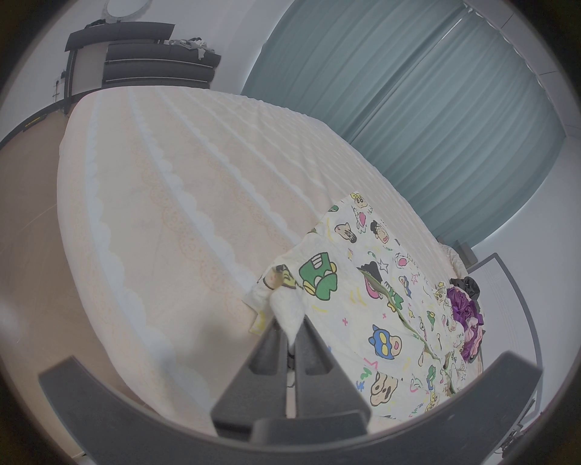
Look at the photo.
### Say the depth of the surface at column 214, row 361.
74 mm from the camera.

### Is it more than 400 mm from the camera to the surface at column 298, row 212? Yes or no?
No

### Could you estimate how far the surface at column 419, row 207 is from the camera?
I'd say 1247 mm.

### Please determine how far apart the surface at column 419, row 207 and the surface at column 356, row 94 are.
Looks like 1226 mm.

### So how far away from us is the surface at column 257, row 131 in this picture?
309 mm or so.

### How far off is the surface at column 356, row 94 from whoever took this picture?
The depth is 1082 mm.

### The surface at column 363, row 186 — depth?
Roughly 491 mm.

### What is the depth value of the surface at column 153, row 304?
73 mm, roughly.

